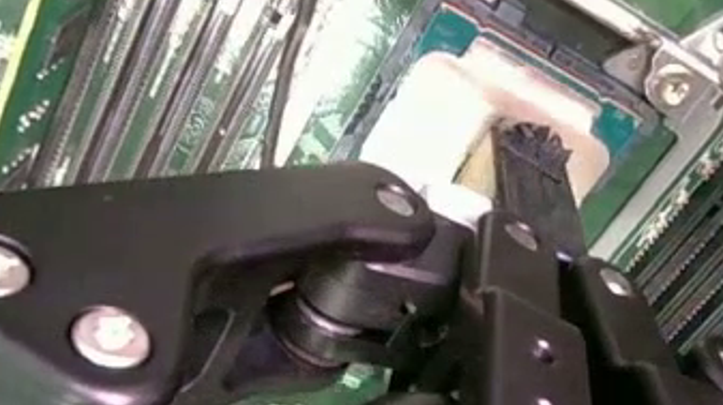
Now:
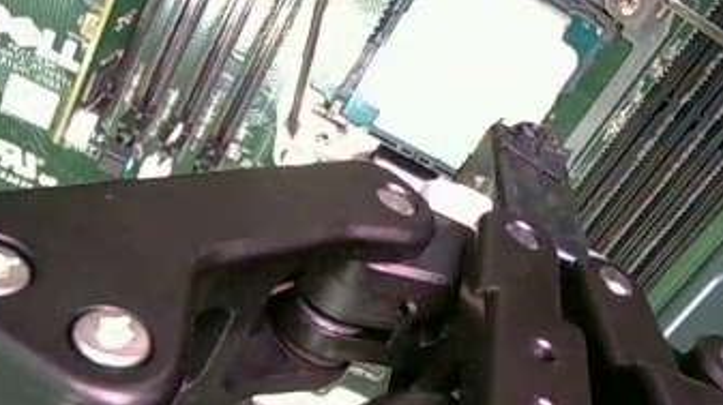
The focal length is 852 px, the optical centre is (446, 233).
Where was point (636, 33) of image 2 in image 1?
[682, 124]
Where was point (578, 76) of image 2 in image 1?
[608, 174]
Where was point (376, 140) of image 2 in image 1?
hidden
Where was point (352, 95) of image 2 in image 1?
hidden
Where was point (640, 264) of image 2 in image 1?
hidden
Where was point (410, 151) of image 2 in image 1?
hidden
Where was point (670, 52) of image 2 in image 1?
out of view
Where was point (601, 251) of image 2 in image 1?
hidden
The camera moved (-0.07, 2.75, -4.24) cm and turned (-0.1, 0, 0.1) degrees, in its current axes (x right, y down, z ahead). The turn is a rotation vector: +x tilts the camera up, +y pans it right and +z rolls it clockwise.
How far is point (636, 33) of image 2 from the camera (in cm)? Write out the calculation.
Match in image 1: (682, 124)
Lens distortion: small
Without the rotation = (682, 124) rotated by (0.1, 0, -0.1) degrees = (682, 122)
Disparity in y = 122 − 33 = 89 px
Pixels from centre = 122 − 233 = -111 px
Depth = (focal length × move down − pixels from centre × move ahead) ÷ disparity = (852 × 2.75 − (-111) × (-4.24)) ÷ 89 = (2343 − 470.64) ÷ 89 = 1872.36 ÷ 89 = 21.0 cm
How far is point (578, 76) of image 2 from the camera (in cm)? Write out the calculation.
Match in image 1: (608, 174)
Lens distortion: small
Without the rotation = (608, 174) rotated by (0.1, 0, -0.1) degrees = (608, 172)
Disparity in y = 172 − 76 = 96 px
Pixels from centre = 172 − 233 = -61 px
Depth = (focal length × move down − pixels from centre × move ahead) ÷ disparity = (852 × 2.75 − (-61) × (-4.24)) ÷ 96 = (2343 − 258.64) ÷ 96 = 2084.36 ÷ 96 = 21.7 cm
